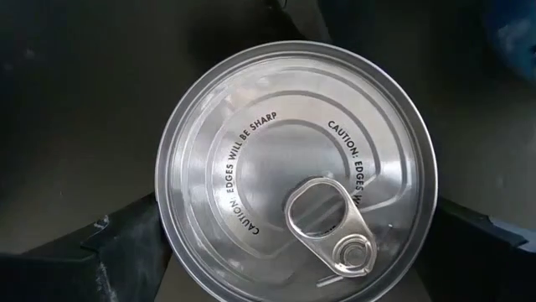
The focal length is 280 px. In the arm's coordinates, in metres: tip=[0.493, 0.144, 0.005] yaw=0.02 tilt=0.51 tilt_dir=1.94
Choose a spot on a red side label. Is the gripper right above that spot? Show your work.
Red side label: at (252, 143)
Going straight down, the gripper lands at: (295, 197)
Gap right in the image ≈ -0.011 m
Gap up in the image ≈ 0.018 m
Image right, in the arm's axes = (cos(yaw), sin(yaw)) = (cos(0.02), sin(0.02)) = (1.000, 0.020)
Image up, in the arm's axes = (-sin(yaw), cos(yaw)) = (-0.020, 1.000)
Move = gap right × image right + gap up × image up = -0.011 × (1.000, 0.020) + 0.018 × (-0.020, 1.000) = (-0.011, 0.018) m
Goal = tip + move = (0.493, 0.144) + (-0.011, 0.018) = (0.482, 0.162) m
Length of the move = √((-0.011)² + 0.018²) = 0.021 m
Lined up (within 0.02 m)? 0.021 ≥ 0.02, so no
